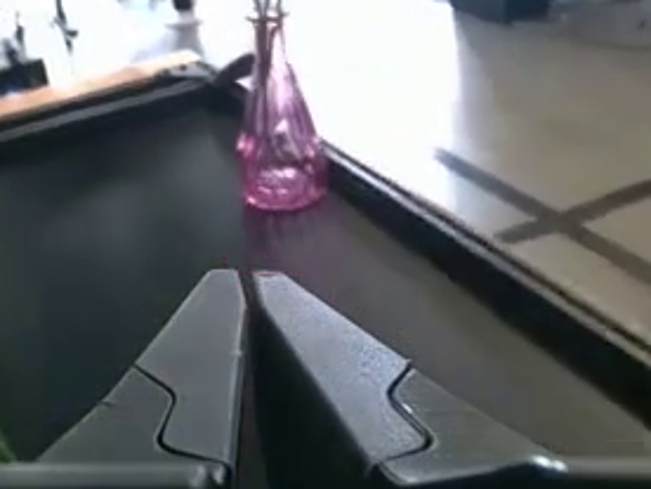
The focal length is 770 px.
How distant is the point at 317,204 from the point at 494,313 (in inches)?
8.10

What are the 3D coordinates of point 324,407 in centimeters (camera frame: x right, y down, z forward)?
(0.0, 1.5, 7.2)

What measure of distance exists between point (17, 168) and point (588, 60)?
10.138 feet

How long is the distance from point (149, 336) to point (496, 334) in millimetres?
221

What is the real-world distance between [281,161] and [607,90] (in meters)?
2.809

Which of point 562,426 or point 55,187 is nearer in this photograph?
point 562,426

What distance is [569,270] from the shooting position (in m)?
2.078

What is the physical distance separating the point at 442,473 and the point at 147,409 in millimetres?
25

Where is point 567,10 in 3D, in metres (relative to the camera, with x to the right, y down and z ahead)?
(1.082, -1.072, 3.663)

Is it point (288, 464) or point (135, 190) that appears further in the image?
point (135, 190)

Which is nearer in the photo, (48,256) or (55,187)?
(48,256)

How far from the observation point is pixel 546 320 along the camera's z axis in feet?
1.643

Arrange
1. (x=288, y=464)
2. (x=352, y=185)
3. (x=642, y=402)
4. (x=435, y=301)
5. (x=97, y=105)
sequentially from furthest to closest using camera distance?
1. (x=97, y=105)
2. (x=352, y=185)
3. (x=435, y=301)
4. (x=642, y=402)
5. (x=288, y=464)

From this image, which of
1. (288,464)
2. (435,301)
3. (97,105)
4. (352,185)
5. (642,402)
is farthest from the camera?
(97,105)

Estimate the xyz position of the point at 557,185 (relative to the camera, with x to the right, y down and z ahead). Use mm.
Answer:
(682, -184, 2460)

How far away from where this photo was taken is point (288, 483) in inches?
3.41

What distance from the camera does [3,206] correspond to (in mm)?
702

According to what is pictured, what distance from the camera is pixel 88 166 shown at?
2.561ft

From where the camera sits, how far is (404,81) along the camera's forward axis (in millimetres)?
3345

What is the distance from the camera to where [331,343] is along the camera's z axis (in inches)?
3.28

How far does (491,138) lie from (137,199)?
2.229m

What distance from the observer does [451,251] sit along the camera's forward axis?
0.563 meters

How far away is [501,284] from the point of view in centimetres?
53.0
